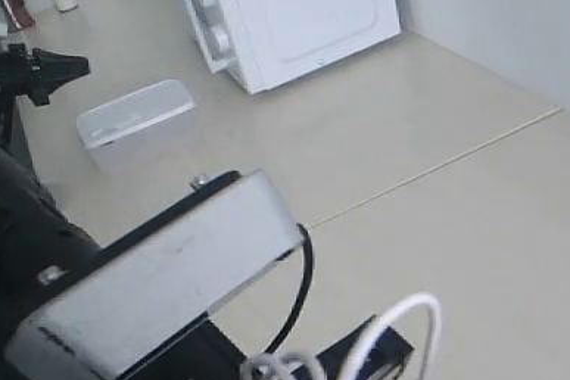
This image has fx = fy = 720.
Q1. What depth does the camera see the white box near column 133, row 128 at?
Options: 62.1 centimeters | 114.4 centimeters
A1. 114.4 centimeters

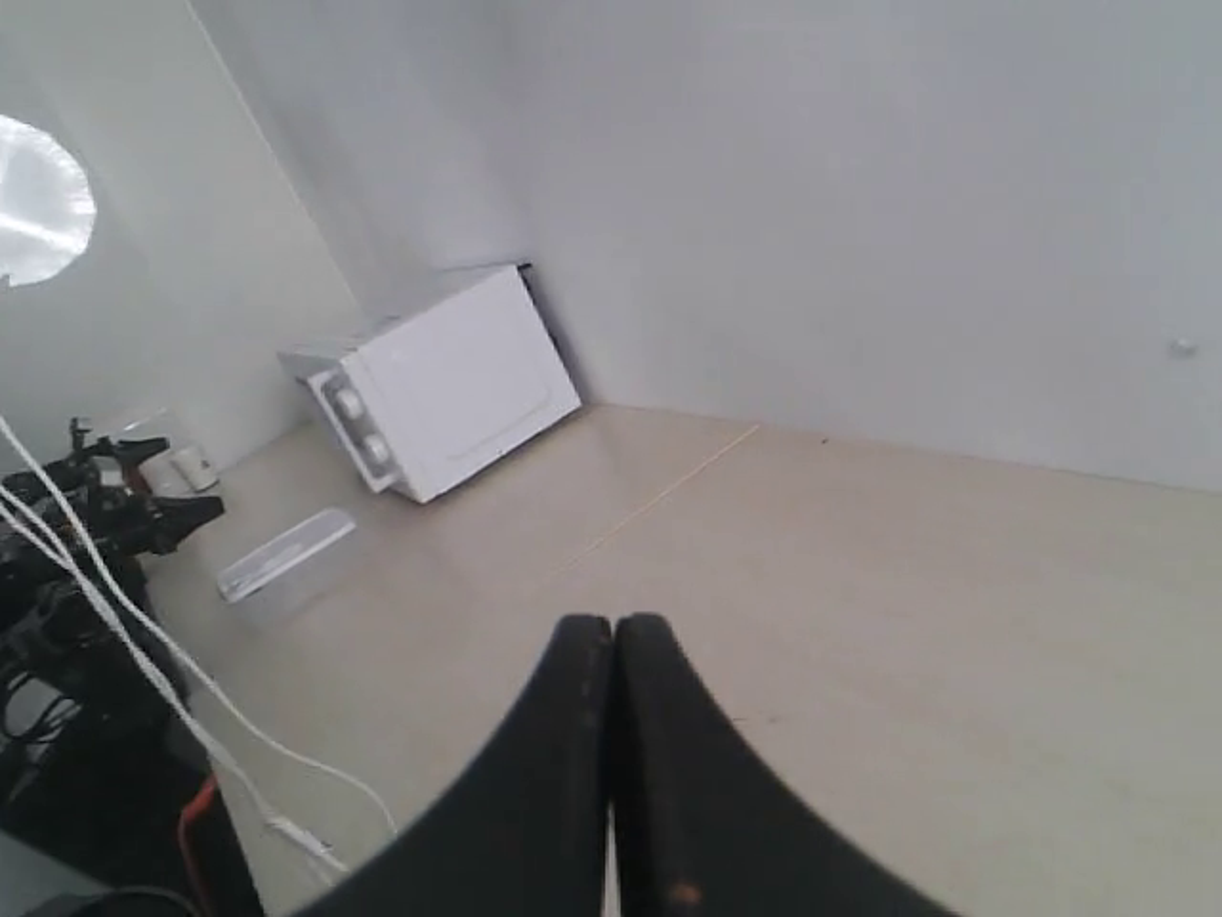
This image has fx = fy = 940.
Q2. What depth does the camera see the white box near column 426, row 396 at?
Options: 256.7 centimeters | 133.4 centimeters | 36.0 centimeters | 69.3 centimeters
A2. 133.4 centimeters

